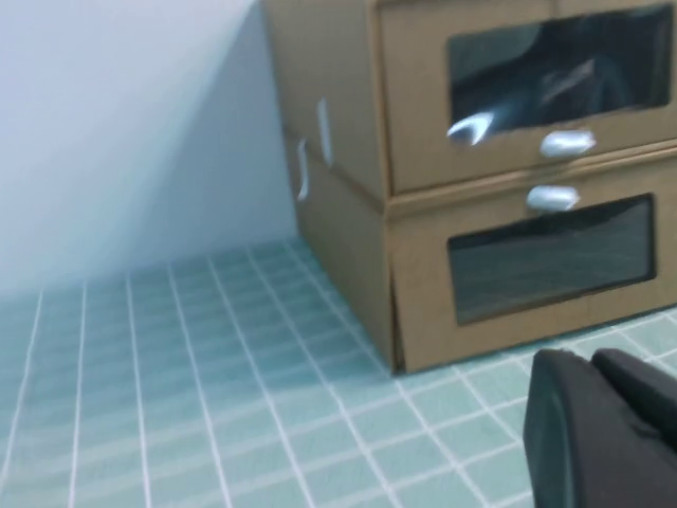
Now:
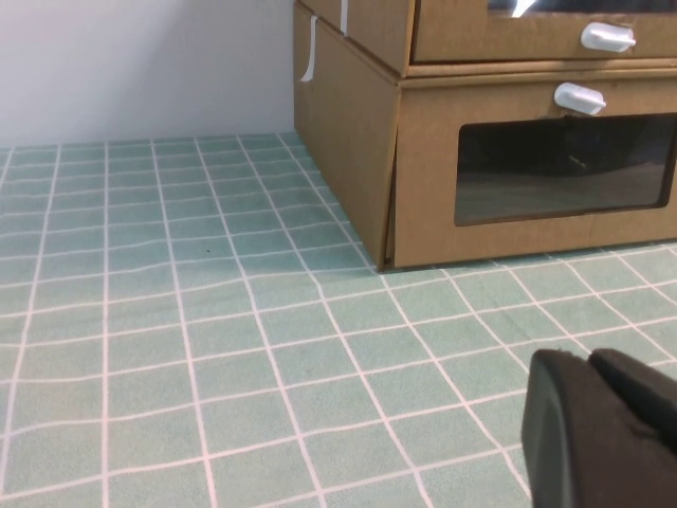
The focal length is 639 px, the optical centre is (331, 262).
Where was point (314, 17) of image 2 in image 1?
[302, 143]
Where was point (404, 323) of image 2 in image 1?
[423, 429]
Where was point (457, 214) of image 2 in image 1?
[458, 314]
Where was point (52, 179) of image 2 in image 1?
[81, 318]
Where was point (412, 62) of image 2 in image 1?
[392, 194]
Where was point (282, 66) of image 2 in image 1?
[280, 178]
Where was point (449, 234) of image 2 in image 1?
[453, 334]
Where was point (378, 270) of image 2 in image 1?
[392, 375]
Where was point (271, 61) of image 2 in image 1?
[269, 176]
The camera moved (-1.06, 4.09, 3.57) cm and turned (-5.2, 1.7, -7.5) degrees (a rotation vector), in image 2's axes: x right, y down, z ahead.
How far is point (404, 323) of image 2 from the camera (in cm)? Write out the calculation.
In image 1: (423, 429)
Lens distortion: small
Corrected for the turn = (423, 429) rotated by (5.2, -1.7, 7.5) degrees = (384, 377)
Parallax in y = 377 − 323 = 54 px
Pixels from centre = 377 − 262 = 115 px
Depth = (focal length × move down − pixels from centre × move ahead) / parallax = (639 × 4.09 − 115 × 3.57) / 54 = (2613.51 − 410.55) / 54 = 2202.96 / 54 = 40.8 cm
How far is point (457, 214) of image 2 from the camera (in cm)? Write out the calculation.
In image 1: (458, 314)
Lens distortion: small
Corrected for the turn = (458, 314) rotated by (5.2, -1.7, 7.5) degrees = (434, 271)
Parallax in y = 271 − 214 = 57 px
Pixels from centre = 271 − 262 = 9 px
Depth = (focal length × move down − pixels from centre × move ahead) / parallax = (639 × 4.09 − 9 × 3.57) / 57 = (2613.51 − 32.13) / 57 = 2581.38 / 57 = 45.3 cm
